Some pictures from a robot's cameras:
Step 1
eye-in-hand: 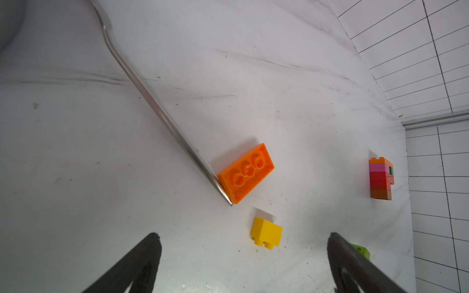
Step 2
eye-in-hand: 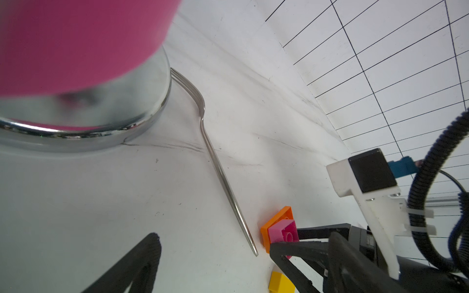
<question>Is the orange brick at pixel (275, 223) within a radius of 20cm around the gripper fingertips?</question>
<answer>Yes.</answer>
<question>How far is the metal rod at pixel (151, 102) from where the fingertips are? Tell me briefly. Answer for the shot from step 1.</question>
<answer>My estimate: 11.8cm.</answer>
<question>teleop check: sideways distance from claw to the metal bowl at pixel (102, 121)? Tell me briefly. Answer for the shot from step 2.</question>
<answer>Best guess: 10.0cm to the left.</answer>
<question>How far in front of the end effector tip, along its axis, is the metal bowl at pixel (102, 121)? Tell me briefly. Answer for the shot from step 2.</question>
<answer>5.0cm.</answer>
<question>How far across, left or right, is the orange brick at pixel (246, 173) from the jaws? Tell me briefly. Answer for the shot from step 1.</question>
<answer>Best guess: 0.4cm to the right.</answer>
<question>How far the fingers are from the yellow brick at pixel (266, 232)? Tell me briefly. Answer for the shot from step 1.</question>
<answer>The gap is 8.7cm.</answer>
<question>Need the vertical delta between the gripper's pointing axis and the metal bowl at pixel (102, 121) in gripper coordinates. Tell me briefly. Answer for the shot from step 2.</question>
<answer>5.0cm up in the tool frame.</answer>
